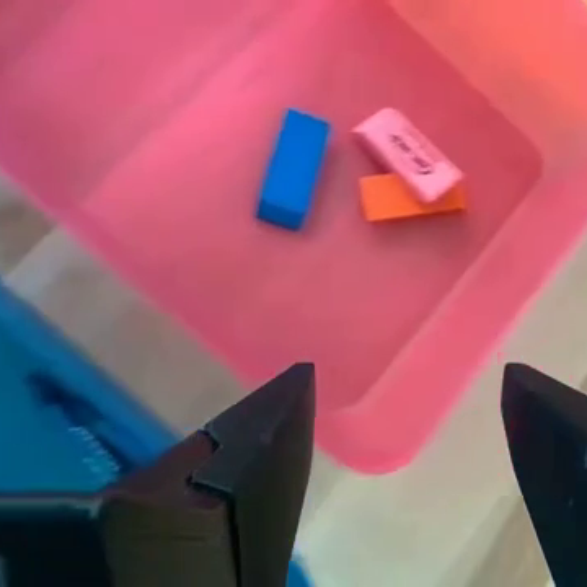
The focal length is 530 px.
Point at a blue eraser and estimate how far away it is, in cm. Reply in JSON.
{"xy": [292, 167], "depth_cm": 22.5}
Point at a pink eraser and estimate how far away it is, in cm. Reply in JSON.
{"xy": [406, 154], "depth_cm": 23.2}
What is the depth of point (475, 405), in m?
0.244
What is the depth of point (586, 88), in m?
0.225
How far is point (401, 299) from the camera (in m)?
0.241
